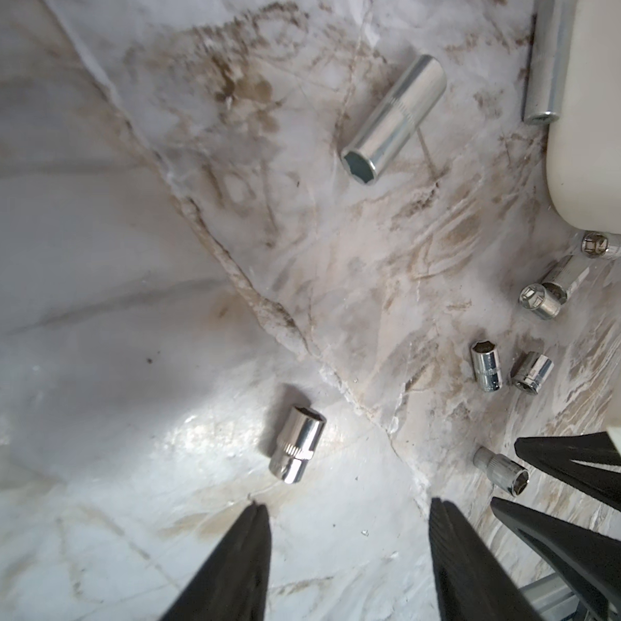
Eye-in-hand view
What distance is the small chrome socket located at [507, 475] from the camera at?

approx. 19.7 cm

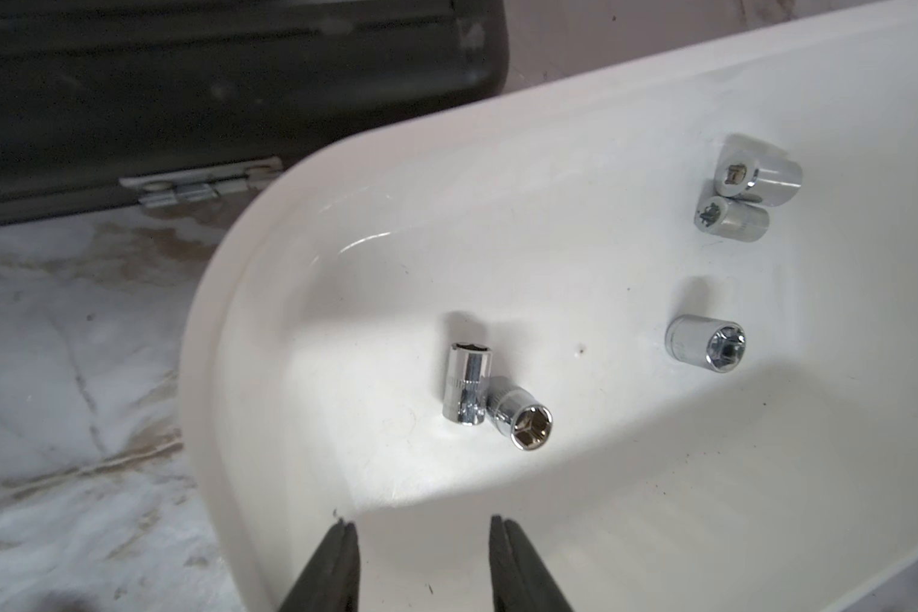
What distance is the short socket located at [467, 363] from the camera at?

approx. 14.2 cm

